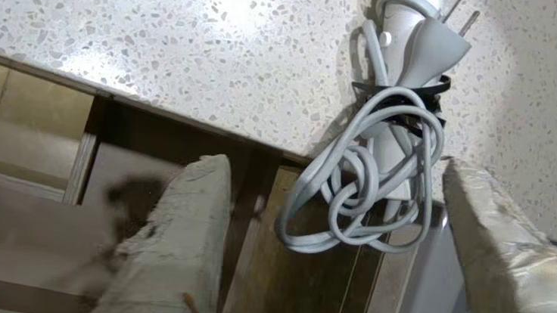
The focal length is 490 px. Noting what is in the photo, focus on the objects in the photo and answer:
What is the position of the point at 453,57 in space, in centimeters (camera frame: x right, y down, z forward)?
(9.0, -5.0, 25.1)

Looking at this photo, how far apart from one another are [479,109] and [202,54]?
7.34 inches

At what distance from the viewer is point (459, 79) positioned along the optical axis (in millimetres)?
320

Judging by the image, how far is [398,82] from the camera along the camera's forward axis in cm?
26.5

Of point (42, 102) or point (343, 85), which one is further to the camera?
point (42, 102)

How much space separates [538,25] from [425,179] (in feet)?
0.557

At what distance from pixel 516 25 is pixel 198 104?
8.90 inches

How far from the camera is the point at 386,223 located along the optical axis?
0.280 m

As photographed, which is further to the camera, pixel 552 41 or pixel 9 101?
pixel 9 101

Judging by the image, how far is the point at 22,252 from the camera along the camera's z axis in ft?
2.424

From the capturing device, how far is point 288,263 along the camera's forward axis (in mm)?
830

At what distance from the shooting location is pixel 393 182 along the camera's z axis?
0.853 feet

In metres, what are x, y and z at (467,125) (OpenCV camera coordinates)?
(0.126, -0.020, 0.322)

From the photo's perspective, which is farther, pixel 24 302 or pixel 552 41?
pixel 24 302

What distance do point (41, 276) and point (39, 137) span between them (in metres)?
0.324

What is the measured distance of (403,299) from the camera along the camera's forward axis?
1.932 feet

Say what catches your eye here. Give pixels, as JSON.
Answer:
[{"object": "cord", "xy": [364, 177]}]

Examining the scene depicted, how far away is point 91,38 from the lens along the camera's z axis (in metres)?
0.246
